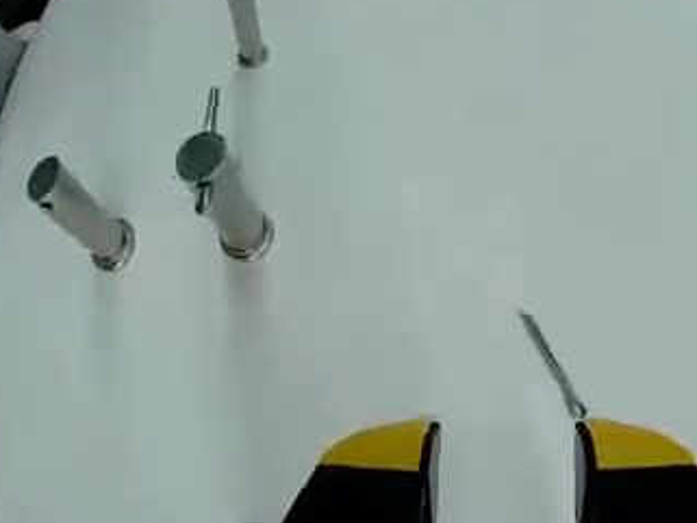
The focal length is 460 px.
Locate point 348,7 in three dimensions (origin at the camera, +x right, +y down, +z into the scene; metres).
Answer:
(-0.008, -0.160, 0.265)

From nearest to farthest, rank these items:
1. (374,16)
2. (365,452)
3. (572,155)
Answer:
(365,452)
(572,155)
(374,16)

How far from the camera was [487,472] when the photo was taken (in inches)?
6.38

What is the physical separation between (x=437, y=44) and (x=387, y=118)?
66 mm

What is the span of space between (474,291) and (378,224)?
5.2 cm

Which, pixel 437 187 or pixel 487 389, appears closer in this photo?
pixel 487 389

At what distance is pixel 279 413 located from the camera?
0.18m

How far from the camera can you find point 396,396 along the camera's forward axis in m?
0.18

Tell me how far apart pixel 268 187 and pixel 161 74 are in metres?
0.12

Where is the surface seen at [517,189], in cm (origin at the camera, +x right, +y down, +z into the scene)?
(8.0, -3.4, 20.7)

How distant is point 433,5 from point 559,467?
274mm

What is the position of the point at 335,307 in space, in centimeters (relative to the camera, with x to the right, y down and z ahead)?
(-0.6, 1.9, 19.2)

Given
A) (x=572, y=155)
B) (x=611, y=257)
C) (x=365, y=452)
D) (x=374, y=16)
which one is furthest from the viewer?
(x=374, y=16)

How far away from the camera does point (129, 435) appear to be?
0.18 metres

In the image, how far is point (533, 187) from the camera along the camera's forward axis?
207 mm

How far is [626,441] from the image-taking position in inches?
3.18

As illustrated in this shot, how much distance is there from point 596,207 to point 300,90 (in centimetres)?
16.8

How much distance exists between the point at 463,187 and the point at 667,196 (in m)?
0.11

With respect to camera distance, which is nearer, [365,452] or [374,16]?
[365,452]

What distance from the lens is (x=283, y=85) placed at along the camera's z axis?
241mm

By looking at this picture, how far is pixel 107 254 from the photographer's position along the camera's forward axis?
201 mm

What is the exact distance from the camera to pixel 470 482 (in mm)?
161

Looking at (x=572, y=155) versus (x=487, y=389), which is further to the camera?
(x=572, y=155)
